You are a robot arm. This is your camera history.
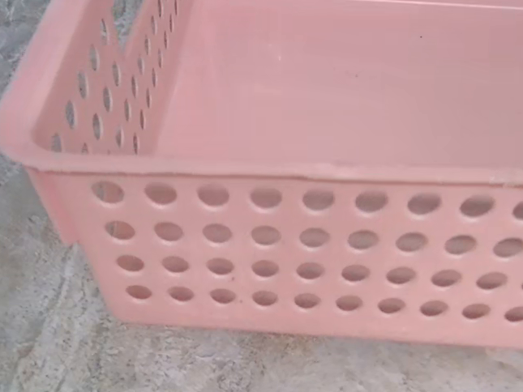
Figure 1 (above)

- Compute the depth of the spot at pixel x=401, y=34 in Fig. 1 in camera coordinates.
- Approximately 33.6 centimetres.
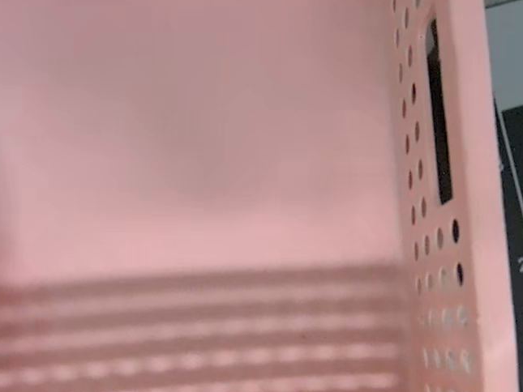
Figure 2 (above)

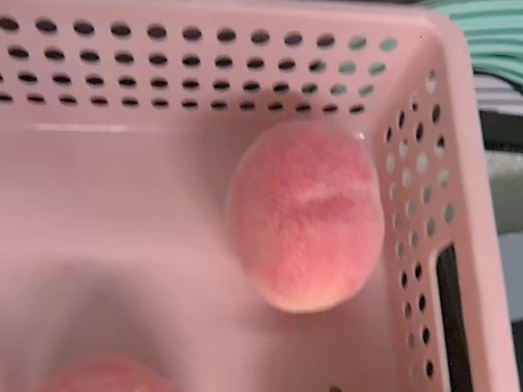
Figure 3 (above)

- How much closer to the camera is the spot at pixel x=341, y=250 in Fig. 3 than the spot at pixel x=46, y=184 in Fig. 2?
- 4.6 centimetres.
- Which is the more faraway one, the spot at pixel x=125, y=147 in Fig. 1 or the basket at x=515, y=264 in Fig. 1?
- The spot at pixel x=125, y=147 in Fig. 1.
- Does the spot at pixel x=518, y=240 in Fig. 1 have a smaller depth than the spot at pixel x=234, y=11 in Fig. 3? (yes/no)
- Yes.
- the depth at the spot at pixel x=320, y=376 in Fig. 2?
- Approximately 24.8 centimetres.
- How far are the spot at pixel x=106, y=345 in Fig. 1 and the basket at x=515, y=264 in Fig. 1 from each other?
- Approximately 14.6 centimetres.
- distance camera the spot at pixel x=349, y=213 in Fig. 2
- Approximately 26.4 centimetres.
